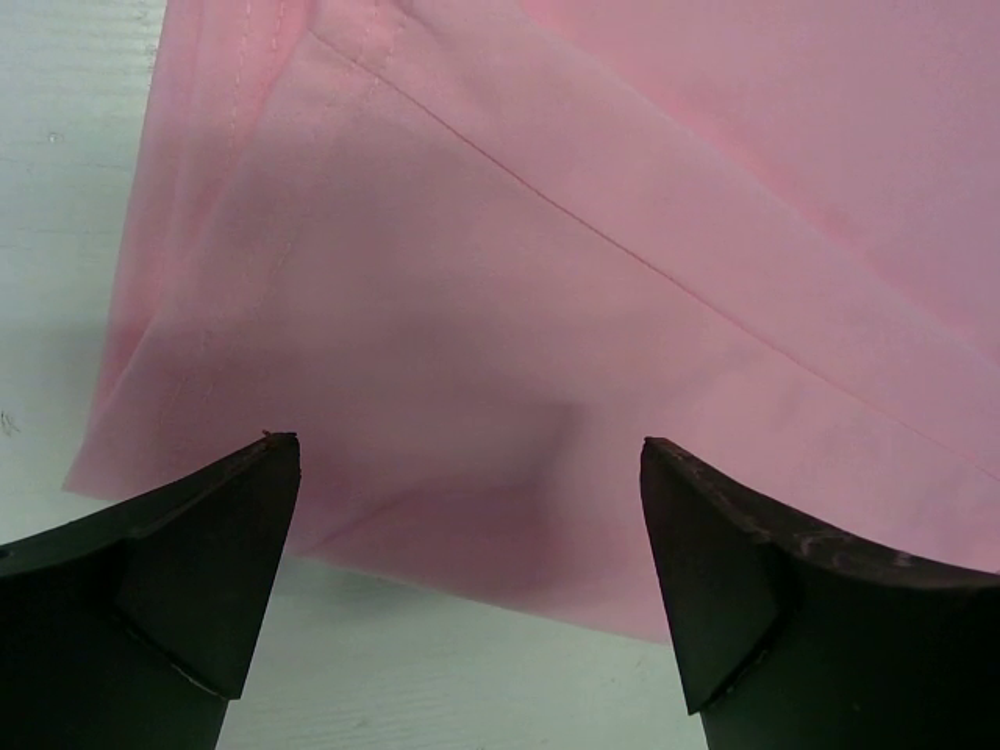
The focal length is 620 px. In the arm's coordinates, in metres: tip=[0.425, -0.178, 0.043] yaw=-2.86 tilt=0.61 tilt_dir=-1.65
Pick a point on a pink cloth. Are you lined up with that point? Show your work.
Pink cloth: at (471, 242)
Where the gripper would land if lowered vertically: (445, 408)
Gap right in the picture ~ 0.007 m
Gap up in the picture ~ 0.047 m
Picture right, in the arm's axes = (cos(yaw), sin(yaw)) = (cos(-2.86), sin(-2.86)) = (-0.961, -0.278)
Picture up, in the arm's axes = (-sin(yaw), cos(yaw)) = (0.278, -0.961)
Move = gap right * picture right + gap up * picture up = 0.007 * (-0.961, -0.278) + 0.047 * (0.278, -0.961) = (0.006, -0.047) m
New position = tip + move = (0.425, -0.178) + (0.006, -0.047) = (0.431, -0.225) m
Length of the move = sqrt(0.006**2 + (-0.047)**2) = 0.047 m
Lined up (within 0.02 m)? 0.047 >= 0.02, so no
